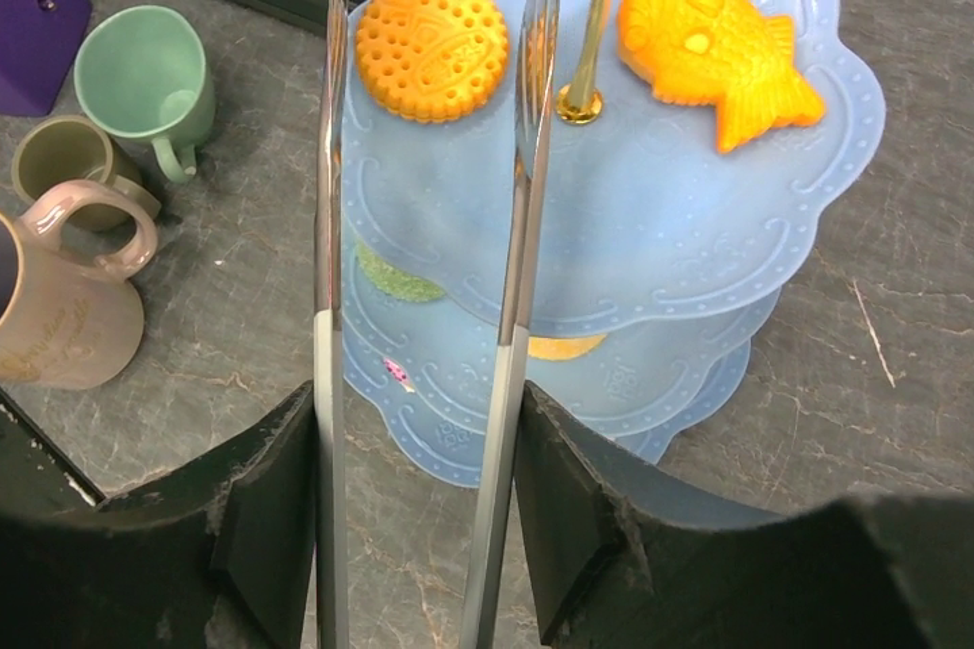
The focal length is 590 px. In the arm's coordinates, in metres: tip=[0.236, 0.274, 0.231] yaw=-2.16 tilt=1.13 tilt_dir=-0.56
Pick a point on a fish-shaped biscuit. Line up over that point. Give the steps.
Fish-shaped biscuit: pixel (705, 47)
Spot straight below the gripper: (449, 437)
Error right in the picture ~ 0.082 m
Error up in the picture ~ 0.097 m
Picture right, in the arm's axes = (cos(yaw), sin(yaw)) = (cos(-2.16), sin(-2.16)) = (-0.556, -0.831)
Picture up, in the arm's axes = (-sin(yaw), cos(yaw)) = (0.831, -0.556)
Move = error right * picture right + error up * picture up = 0.082 * (-0.556, -0.831) + 0.097 * (0.831, -0.556) = (0.035, -0.122) m
Target = tip + move = (0.236, 0.274) + (0.035, -0.122) = (0.271, 0.152) m
Distance to move = sqrt(0.035**2 + (-0.122)**2) = 0.127 m
Lined up before the move (within 0.02 m)? 0.127 >= 0.02, so no
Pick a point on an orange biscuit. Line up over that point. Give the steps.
Orange biscuit: pixel (430, 41)
Spot straight below the gripper: (449, 437)
Error right in the picture ~ 0.003 m
Error up in the picture ~ 0.107 m
Picture right, in the arm's axes = (cos(yaw), sin(yaw)) = (cos(-2.16), sin(-2.16)) = (-0.556, -0.831)
Picture up, in the arm's axes = (-sin(yaw), cos(yaw)) = (0.831, -0.556)
Move = error right * picture right + error up * picture up = 0.003 * (-0.556, -0.831) + 0.107 * (0.831, -0.556) = (0.087, -0.062) m
Target = tip + move = (0.236, 0.274) + (0.087, -0.062) = (0.323, 0.212) m
Distance to move = sqrt(0.087**2 + (-0.062)**2) = 0.107 m
Lined up before the move (within 0.02 m)? 0.107 >= 0.02, so no
